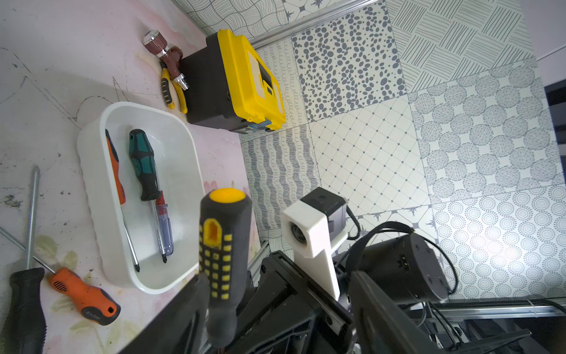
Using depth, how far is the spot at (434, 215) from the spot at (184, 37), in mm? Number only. 915
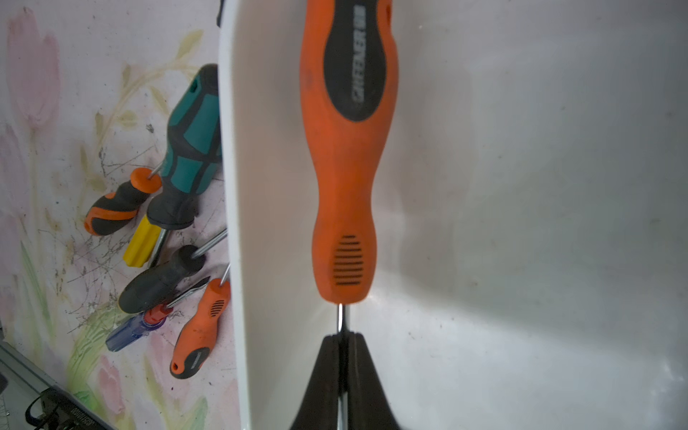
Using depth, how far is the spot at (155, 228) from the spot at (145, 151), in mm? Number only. 61
